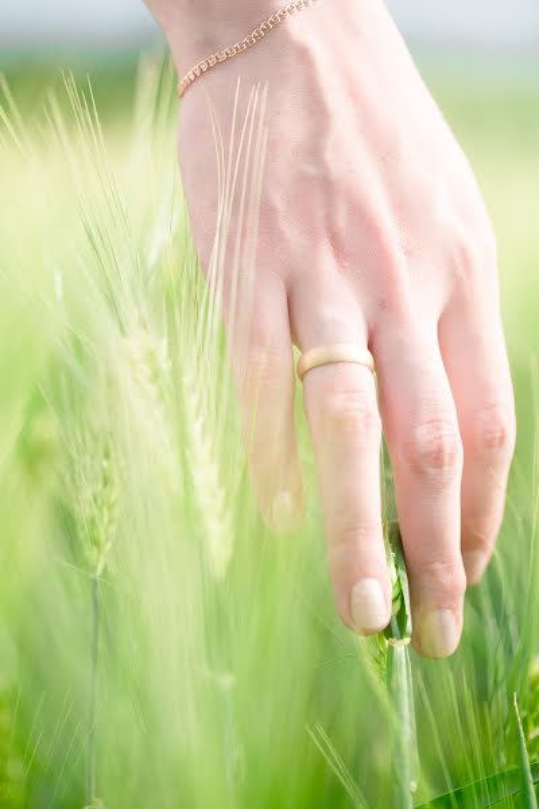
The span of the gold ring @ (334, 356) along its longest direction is 0.019 metres.
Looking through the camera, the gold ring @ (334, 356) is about 0.385 metres away.
